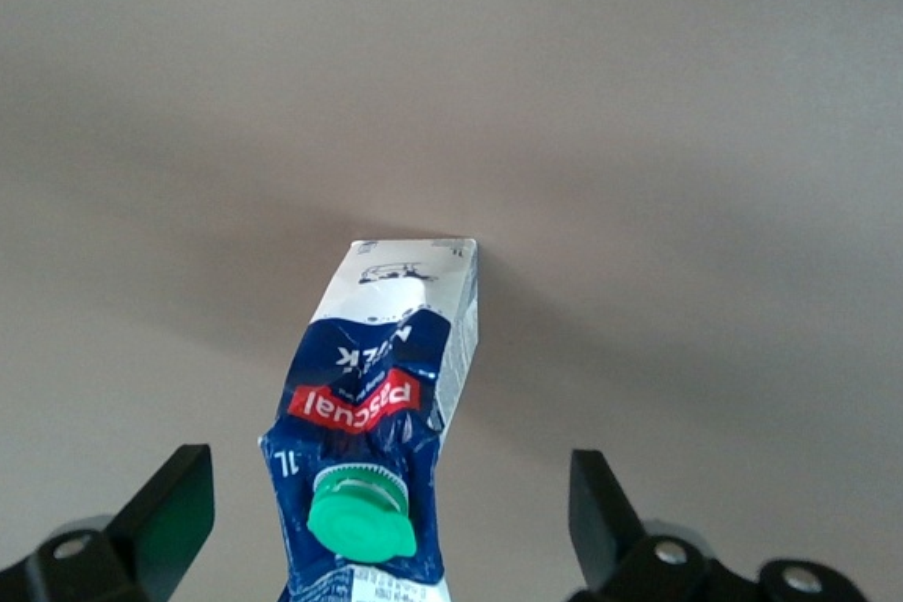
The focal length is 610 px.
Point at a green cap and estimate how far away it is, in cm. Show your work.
Pixel: (358, 516)
Endpoints: (310, 513), (407, 513)
Size in the image = 407 - 310 = 97 px
Physical size ≈ 3.0 cm
Distance from the camera = focal length × physical size / size in the image = 610 × 3.0 / 97 = 18.9 cm
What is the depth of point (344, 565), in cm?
20.0
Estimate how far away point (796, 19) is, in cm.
30.1
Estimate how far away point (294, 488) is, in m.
0.193
